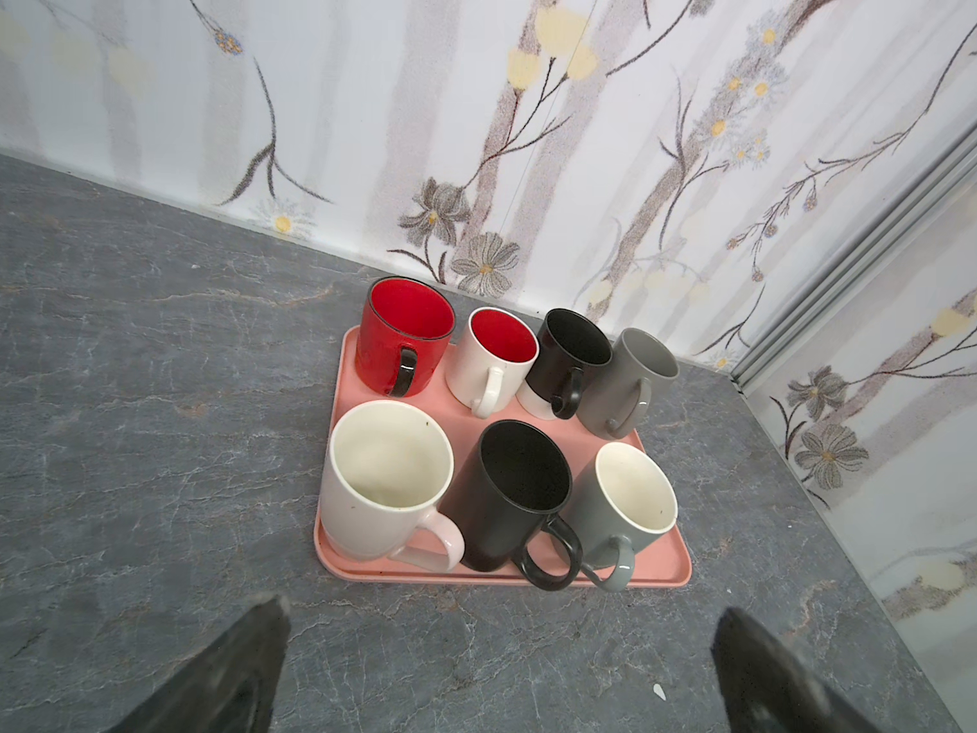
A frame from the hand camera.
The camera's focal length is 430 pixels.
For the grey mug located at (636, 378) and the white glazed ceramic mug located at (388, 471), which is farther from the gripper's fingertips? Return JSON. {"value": "grey mug"}
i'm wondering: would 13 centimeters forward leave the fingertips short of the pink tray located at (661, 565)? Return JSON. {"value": true}
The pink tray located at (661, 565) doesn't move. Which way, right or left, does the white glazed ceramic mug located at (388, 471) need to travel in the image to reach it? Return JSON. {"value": "right"}
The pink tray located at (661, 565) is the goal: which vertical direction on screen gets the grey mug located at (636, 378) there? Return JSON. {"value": "down"}
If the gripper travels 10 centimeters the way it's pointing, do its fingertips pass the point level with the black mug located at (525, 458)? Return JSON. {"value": false}
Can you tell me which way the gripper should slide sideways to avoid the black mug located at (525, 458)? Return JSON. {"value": "left"}
